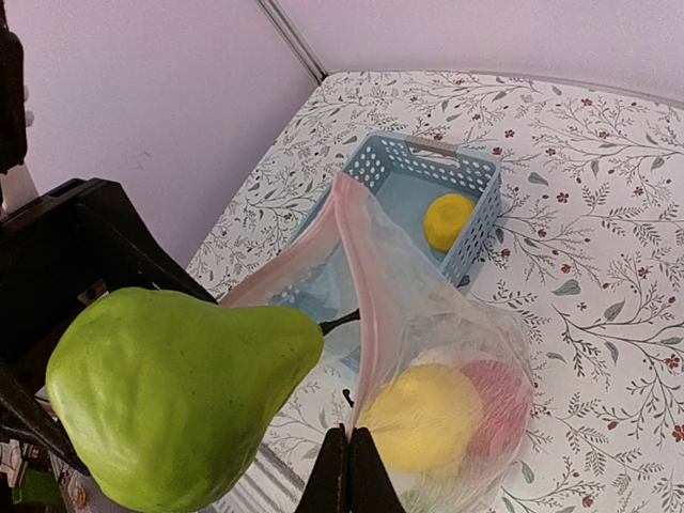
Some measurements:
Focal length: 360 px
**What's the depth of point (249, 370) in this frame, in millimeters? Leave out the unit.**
89

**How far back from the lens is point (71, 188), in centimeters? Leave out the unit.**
13.1

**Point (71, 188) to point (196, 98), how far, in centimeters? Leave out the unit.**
65.2

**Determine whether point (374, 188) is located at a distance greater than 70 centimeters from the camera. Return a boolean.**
false

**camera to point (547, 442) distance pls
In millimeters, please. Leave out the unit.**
293

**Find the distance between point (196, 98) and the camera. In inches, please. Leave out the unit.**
26.7

